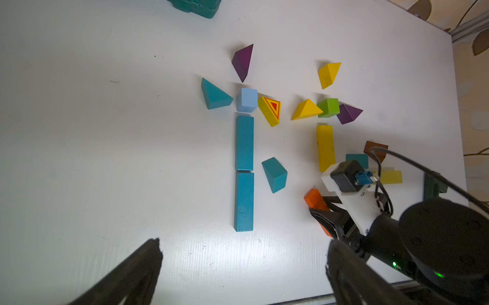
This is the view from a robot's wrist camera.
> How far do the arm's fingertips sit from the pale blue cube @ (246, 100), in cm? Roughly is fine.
23 cm
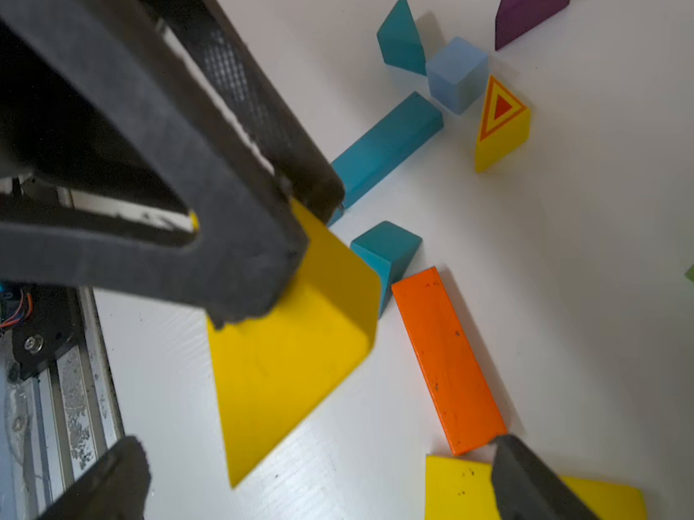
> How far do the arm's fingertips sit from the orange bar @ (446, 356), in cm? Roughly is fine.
15 cm
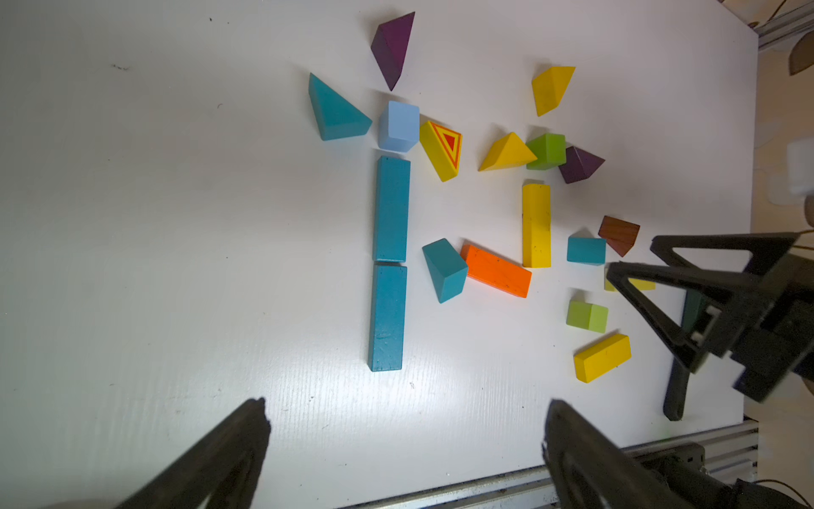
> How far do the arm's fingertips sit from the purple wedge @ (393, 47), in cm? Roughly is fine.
27 cm
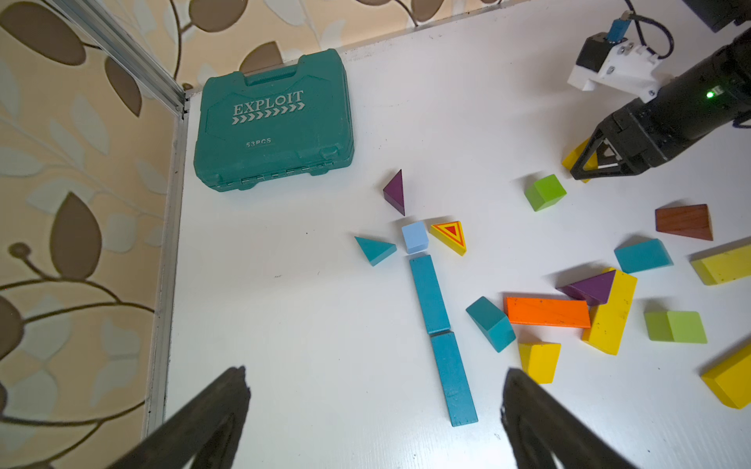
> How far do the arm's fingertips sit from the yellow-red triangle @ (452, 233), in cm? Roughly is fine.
27 cm
